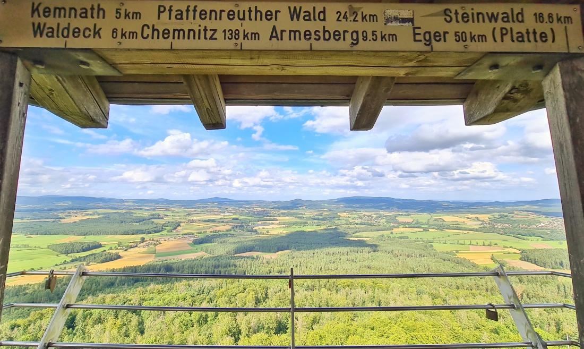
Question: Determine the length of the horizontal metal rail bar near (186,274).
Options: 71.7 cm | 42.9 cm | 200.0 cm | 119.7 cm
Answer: 200.0 cm

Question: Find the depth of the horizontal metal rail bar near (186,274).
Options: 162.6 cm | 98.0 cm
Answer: 98.0 cm

